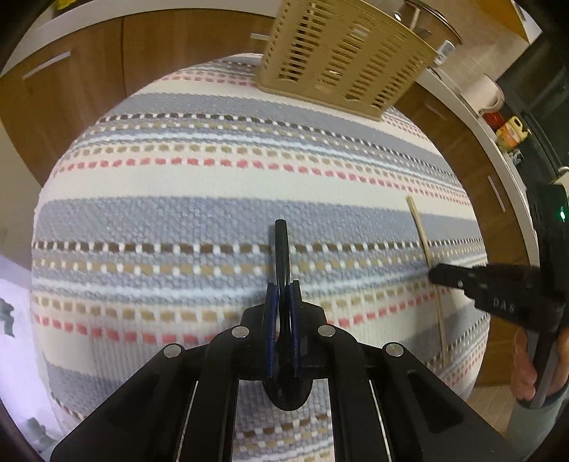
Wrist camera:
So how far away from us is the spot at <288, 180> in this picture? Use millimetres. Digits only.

172

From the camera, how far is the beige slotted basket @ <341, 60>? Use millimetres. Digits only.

171

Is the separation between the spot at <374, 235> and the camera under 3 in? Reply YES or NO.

NO

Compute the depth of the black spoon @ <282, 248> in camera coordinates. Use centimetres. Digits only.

13.9

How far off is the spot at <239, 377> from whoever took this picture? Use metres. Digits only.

0.066

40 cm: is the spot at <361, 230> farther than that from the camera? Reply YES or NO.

NO

